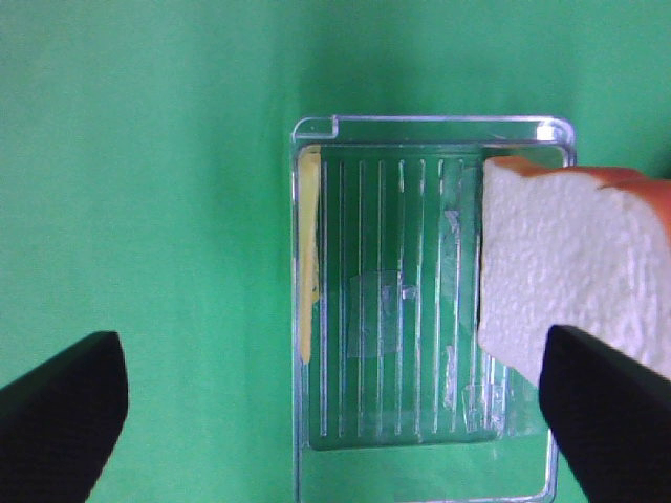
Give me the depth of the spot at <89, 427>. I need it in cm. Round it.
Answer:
I'd estimate 10 cm.
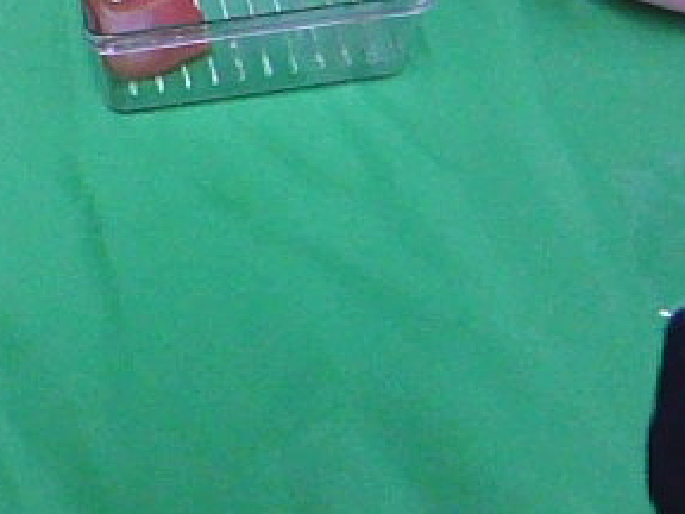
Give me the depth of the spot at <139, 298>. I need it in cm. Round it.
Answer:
I'd estimate 41 cm.
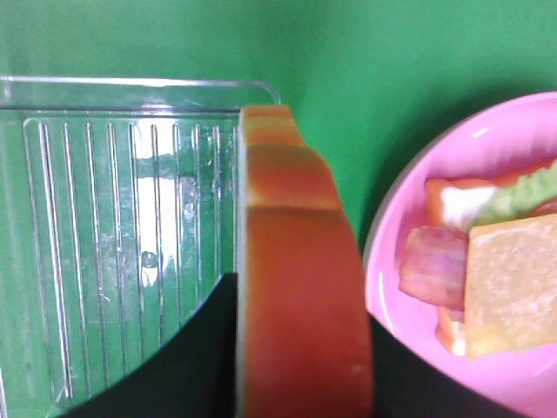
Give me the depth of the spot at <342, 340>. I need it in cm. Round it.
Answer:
I'd estimate 6 cm.
